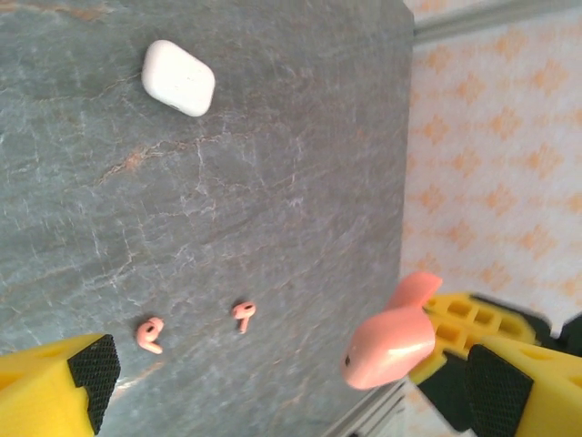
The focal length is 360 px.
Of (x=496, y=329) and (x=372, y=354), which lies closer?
(x=372, y=354)

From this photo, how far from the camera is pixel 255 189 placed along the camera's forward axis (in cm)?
37.5

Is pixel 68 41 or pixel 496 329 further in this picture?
pixel 68 41

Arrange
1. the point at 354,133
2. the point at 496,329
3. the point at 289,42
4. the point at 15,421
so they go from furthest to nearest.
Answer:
the point at 354,133
the point at 289,42
the point at 496,329
the point at 15,421

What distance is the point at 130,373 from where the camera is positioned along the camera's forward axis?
0.279 meters

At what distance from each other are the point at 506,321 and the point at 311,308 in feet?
1.012

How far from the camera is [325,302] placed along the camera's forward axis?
1.640 feet

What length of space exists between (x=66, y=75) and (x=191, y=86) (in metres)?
0.085

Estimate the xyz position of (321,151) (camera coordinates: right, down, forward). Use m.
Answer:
(0.045, -0.088, 0.466)

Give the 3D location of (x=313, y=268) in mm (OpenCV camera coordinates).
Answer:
(35, 64, 471)

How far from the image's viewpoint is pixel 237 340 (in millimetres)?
370

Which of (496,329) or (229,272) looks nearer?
(496,329)

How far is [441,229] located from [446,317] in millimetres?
584

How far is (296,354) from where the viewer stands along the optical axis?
45.4 centimetres

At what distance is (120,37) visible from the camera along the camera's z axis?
255mm

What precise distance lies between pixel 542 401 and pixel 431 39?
2.629ft

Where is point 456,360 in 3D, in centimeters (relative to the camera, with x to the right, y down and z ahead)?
(8.0, 6.6, 16.6)

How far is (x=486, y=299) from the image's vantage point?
0.194 meters

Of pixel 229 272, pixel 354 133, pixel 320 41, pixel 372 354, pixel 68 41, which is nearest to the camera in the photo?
pixel 372 354

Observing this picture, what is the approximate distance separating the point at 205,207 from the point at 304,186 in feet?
0.501

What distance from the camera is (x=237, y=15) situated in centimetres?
33.9

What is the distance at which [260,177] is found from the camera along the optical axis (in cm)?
38.0

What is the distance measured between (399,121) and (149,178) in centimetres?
51.9
